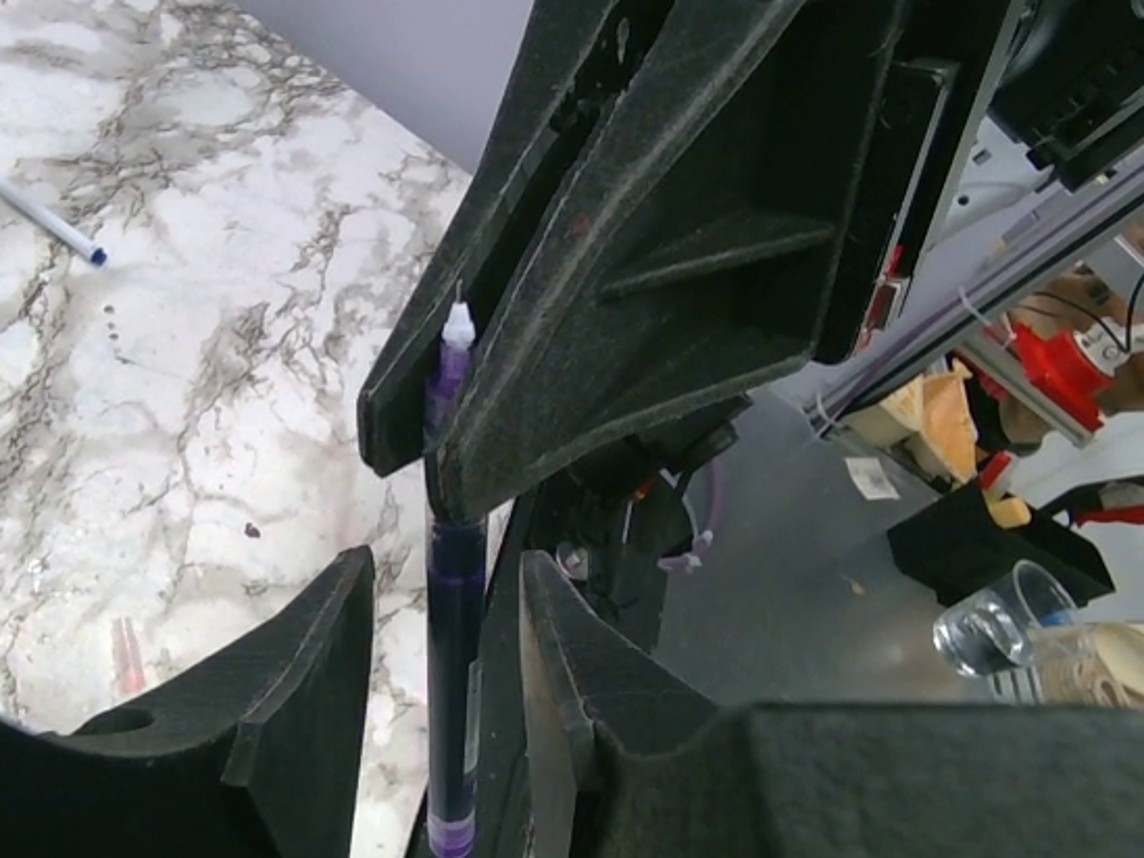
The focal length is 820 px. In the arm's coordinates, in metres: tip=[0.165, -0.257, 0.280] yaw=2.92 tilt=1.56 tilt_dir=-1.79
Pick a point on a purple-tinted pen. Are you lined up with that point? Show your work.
Purple-tinted pen: pixel (457, 548)
Spot straight below the gripper: (447, 569)
Offset right in the image ≈ -0.007 m
Offset up in the image ≈ -0.009 m, after correcting for the viewing angle (in raw pixels, the point is above the landing spot)
Image right, in the arm's axes = (cos(yaw), sin(yaw)) = (cos(2.92), sin(2.92)) = (-0.976, 0.220)
Image up, in the arm's axes = (-sin(yaw), cos(yaw)) = (-0.220, -0.976)
Move = offset right · image right + offset up · image up = -0.007 · (-0.976, 0.220) + (-0.009) · (-0.220, -0.976) = (0.009, 0.007) m
Target = tip + move = (0.165, -0.257) + (0.009, 0.007) = (0.174, -0.250) m
Distance to move = √(0.009² + 0.007²) = 0.011 m
Lined up (within 0.02 m)? 0.011 < 0.02, so yes
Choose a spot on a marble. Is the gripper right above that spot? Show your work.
Marble: pixel (90, 455)
Spot straight below the gripper: (447, 569)
Offset right in the image ≈ -0.076 m
Offset up in the image ≈ 0.187 m
Image right, in the arm's axes = (cos(yaw), sin(yaw)) = (cos(2.92), sin(2.92)) = (-0.976, 0.220)
Image up, in the arm's axes = (-sin(yaw), cos(yaw)) = (-0.220, -0.976)
Move = offset right · image right + offset up · image up = -0.076 · (-0.976, 0.220) + 0.187 · (-0.220, -0.976) = (0.033, -0.199) m
Target = tip + move = (0.165, -0.257) + (0.033, -0.199) = (0.198, -0.456) m
Distance to move = √(0.033² + (-0.199)²) = 0.202 m
Lined up (within 0.02 m)? 0.202 ≥ 0.02, so no
